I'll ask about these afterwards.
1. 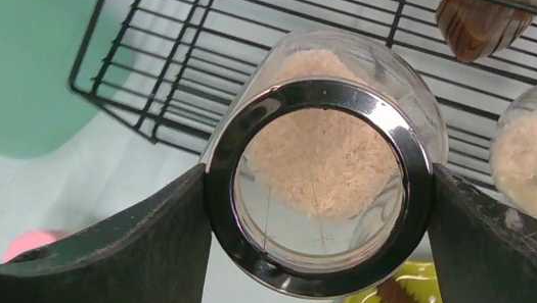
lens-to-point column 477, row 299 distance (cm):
9.5
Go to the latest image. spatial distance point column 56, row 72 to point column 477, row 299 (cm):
40.5
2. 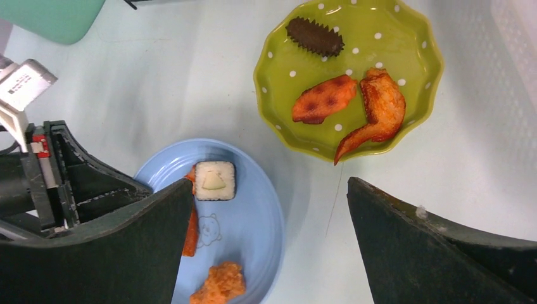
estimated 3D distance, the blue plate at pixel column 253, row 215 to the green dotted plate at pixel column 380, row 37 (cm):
23.7
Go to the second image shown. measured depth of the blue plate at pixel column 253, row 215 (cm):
29.5
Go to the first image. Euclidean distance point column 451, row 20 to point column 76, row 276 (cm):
31.6
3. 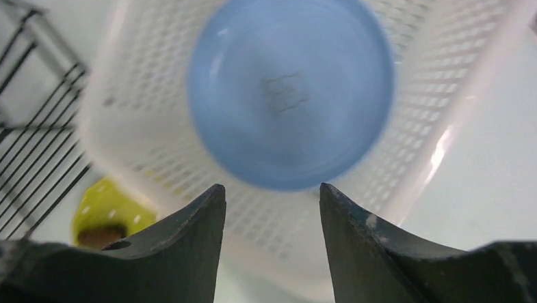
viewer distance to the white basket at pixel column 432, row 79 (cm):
22.6
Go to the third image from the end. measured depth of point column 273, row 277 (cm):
13.6
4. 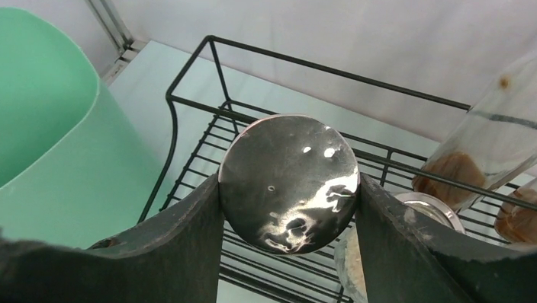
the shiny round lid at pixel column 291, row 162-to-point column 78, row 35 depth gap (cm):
49.9
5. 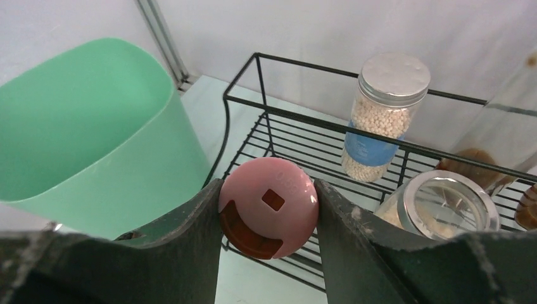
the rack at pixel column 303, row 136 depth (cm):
55.7
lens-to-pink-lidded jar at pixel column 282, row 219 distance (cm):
12.1
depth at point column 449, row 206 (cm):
20.8
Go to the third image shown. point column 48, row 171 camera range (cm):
39.9
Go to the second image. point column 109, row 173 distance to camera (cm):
28.6
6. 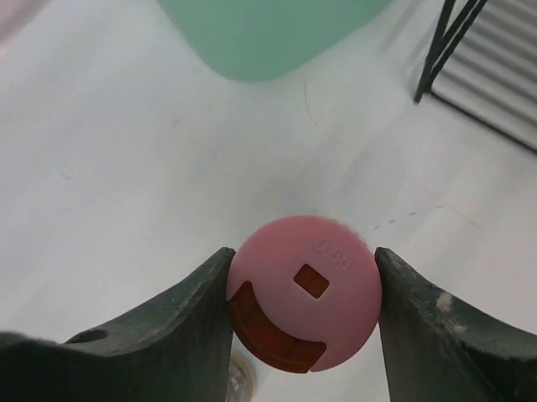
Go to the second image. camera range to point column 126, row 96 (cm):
41.0
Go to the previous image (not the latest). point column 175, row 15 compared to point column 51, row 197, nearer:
point column 51, row 197
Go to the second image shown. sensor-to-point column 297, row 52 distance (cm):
32.3
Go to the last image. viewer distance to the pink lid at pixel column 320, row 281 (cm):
12.2
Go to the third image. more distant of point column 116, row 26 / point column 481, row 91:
point column 116, row 26
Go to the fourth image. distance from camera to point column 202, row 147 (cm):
55.0
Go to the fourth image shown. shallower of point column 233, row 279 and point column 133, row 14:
point column 233, row 279
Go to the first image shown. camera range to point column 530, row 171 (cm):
26.6
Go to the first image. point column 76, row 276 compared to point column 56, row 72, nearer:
point column 76, row 276
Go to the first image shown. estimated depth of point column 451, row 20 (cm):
31.1
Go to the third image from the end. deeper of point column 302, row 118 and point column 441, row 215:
point column 441, row 215
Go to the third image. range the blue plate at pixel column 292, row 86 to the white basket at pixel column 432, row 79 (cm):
12.7
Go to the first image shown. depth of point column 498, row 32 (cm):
28.9
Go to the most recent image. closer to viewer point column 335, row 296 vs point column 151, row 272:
point column 335, row 296
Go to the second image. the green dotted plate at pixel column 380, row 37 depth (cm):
29.6
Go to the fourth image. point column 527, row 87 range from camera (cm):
18.3
